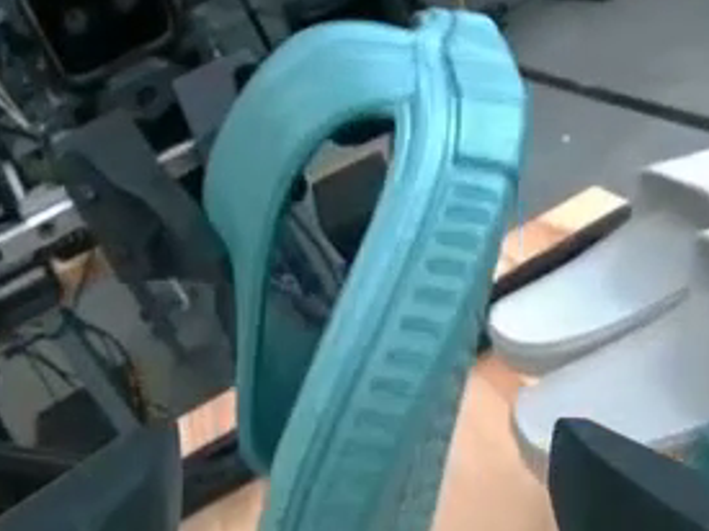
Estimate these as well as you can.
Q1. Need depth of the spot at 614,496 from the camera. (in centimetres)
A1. 9.0 cm.

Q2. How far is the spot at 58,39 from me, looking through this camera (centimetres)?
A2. 27.0 cm.

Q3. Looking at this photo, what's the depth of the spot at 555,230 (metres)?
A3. 0.938 m.

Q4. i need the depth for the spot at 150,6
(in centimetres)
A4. 28.1 cm.

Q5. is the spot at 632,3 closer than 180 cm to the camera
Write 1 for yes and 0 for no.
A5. 0

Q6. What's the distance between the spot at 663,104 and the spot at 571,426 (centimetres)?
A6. 329.5 cm.

